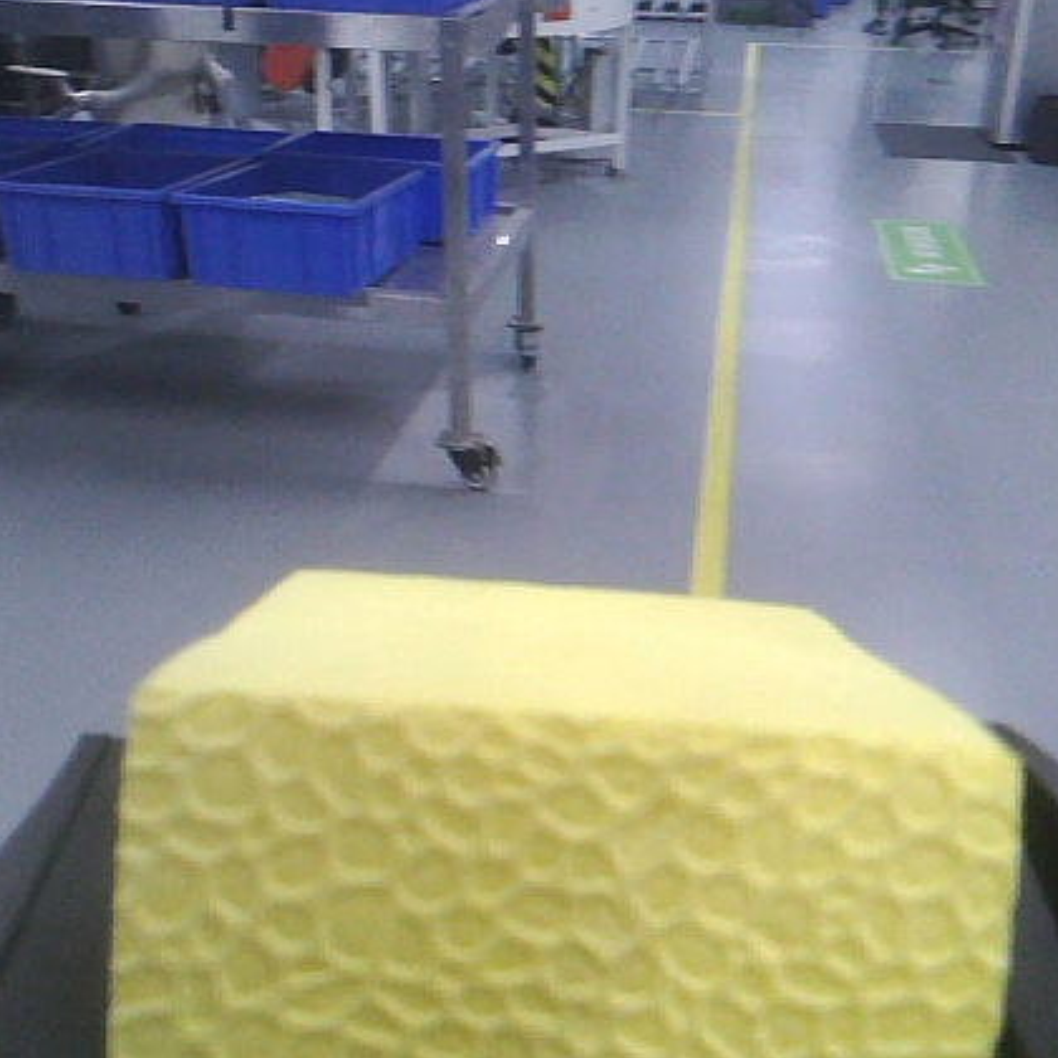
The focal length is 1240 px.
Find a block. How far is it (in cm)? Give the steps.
Location: (479, 850)
Edges: (119, 846), (1016, 846)
Size in the image = 1016 - 119 = 897 px
Physical size ≈ 5.3 cm
Depth = focal length × physical size / size in the image = 1240 × 5.3 / 897 = 7.3 cm
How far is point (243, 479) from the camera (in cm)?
245.4
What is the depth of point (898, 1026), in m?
0.07
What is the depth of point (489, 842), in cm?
7.1
